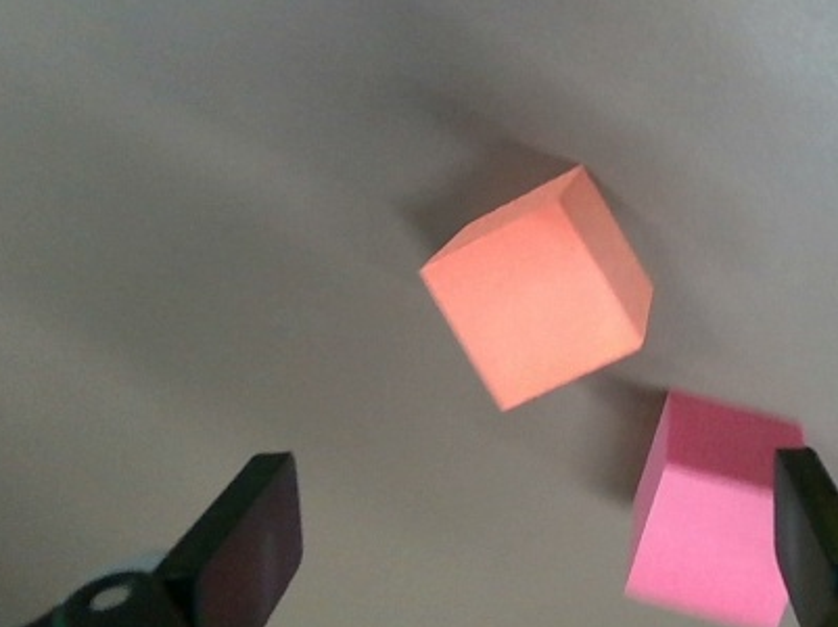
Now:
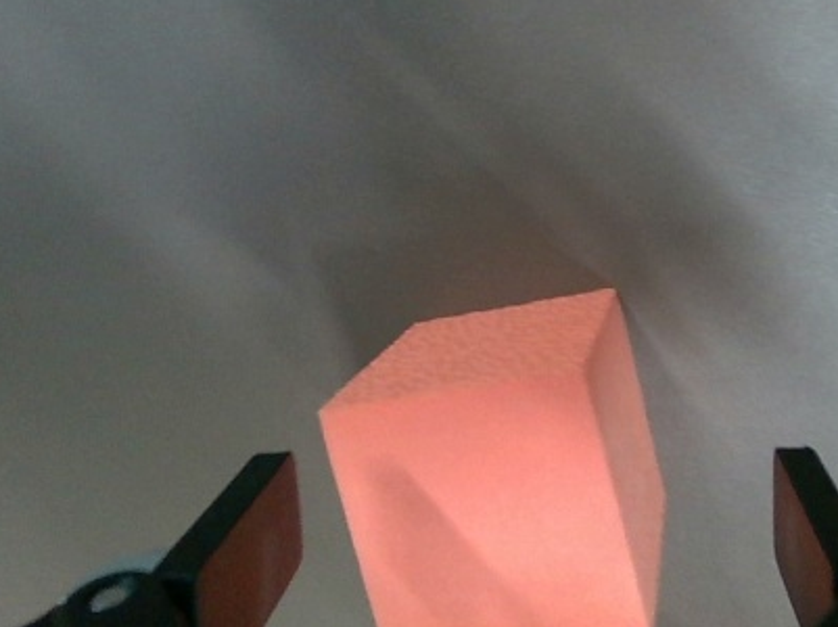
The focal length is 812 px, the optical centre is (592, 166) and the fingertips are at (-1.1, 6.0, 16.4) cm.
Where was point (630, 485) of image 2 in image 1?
[611, 266]
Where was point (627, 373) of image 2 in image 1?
[602, 211]
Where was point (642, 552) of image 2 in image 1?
[627, 298]
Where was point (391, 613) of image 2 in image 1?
[490, 367]
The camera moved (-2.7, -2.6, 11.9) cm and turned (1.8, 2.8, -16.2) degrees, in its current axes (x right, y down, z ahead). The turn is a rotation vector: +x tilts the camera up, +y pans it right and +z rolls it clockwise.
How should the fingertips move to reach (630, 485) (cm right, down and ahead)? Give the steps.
In image 1: (611, 266)
Lens distortion: small
With the camera's turn undone = (611, 266) rotated by (-1.8, -2.8, 16.2) degrees = (539, 288)
Shift in y = 288 − 485 = -197 px
Pixels from centre = 288 − 166 = 122 px
Depth = (focal length × move down − pixels from centre × move ahead) / shift = (812 × (-2.6) − 122 × 11.9) / (-197) = (-2111.2 − 1451.8) / (-197) = -3563 / (-197) = 18.1 cm
Right of the camera = (x − centre x) × depth / focal length = (630 − 592) × 18.1 / 812 = 0.8 cm
Down from the camera = (y − centre y) × depth / focal length = (485 − 166) × 18.1 / 812 = 7.1 cm
Offset = (right, down, depth) − fingertips = (0.8, 7.1, 18.1) − (-1.1, 6.0, 16.4) = (1.9, 1.1, 1.7) cm
Between the fingers? no
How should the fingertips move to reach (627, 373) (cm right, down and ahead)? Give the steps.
In image 1: (602, 211)
Lens distortion: small
With the camera's turn undone = (602, 211) rotated by (-1.8, -2.8, 16.2) degrees = (546, 232)
Shift in y = 232 − 373 = -141 px
Pixels from centre = 232 − 166 = 66 px
Depth = (focal length × move down − pixels from centre × move ahead) / shift = (812 × (-2.6) − 66 × 11.9) / (-141) = (-2111.2 − 785.4) / (-141) = -2896.6 / (-141) = 20.5 cm
Right of the camera = (x − centre x) × depth / focal length = (627 − 592) × 20.5 / 812 = 0.9 cm
Down from the camera = (y − centre y) × depth / focal length = (373 − 166) × 20.5 / 812 = 5.2 cm
Offset = (right, down, depth) − fingertips = (0.9, 5.2, 20.5) − (-1.1, 6.0, 16.4) = (2.0, -0.8, 4.1) cm
Between the fingers? no
